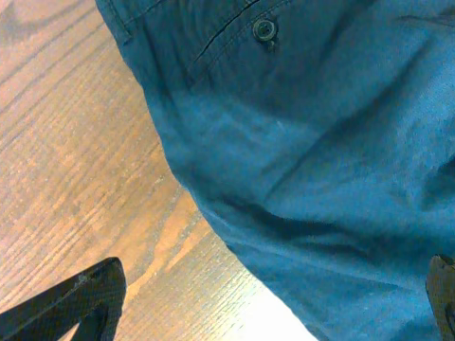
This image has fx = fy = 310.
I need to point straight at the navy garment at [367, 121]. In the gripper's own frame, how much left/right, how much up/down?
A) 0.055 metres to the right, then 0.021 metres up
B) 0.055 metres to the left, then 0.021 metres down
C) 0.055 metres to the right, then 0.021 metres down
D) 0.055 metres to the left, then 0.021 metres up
A) 0.055 metres to the right, then 0.021 metres up
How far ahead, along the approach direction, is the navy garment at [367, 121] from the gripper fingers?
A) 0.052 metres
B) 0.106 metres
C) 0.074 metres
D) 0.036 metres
B) 0.106 metres
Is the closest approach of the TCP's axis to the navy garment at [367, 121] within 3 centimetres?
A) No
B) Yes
A) No
